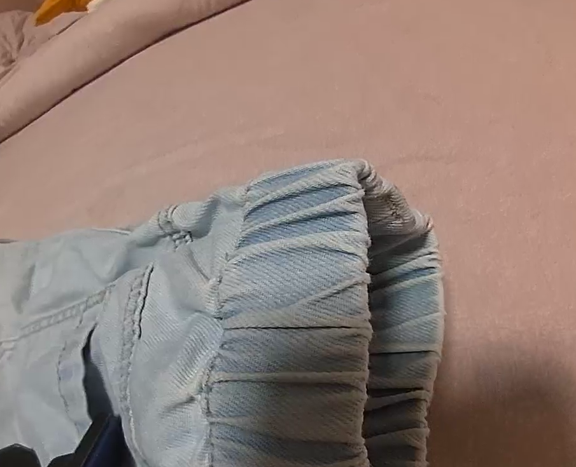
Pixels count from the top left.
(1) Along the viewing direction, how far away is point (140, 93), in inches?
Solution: I'd say 13.0 inches.
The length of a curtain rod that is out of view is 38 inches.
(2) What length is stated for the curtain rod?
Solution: The stated length of the curtain rod is 38 inches.
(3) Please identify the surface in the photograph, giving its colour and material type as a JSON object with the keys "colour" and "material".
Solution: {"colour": "dusty pink", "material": "fabric"}
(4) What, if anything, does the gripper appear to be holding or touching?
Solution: A dark object, possibly part of the gripper, appears at the lower left against the light blue denim garment, but it is not clear whether it is gripping it.
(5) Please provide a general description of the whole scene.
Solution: A light blue denim garment with a gathered, elasticated section and visible stitching lies on a smooth pink fabric surface. A raised fold or edge of similar pink fabric runs across the upper left, with a small orange-yellow item partly visible in the corner. A dark object is partly visible at the lower left edge.
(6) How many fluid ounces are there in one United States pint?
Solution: 16 fluid ounces
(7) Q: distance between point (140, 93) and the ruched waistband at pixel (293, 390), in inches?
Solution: Roughly 13.3 inches.
